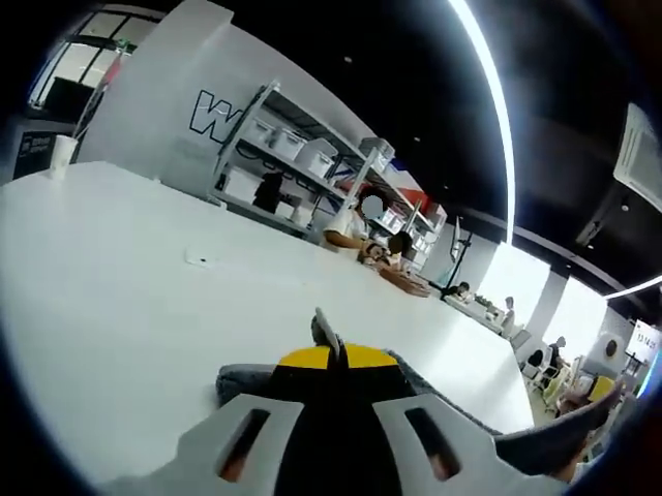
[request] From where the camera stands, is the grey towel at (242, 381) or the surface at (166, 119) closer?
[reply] grey towel at (242, 381)
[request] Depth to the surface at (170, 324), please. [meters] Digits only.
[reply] 0.15
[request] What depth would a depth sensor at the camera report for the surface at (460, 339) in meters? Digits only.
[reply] 0.64
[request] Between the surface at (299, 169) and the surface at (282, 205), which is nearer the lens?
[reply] surface at (299, 169)
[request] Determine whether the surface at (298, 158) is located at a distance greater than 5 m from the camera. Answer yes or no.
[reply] no
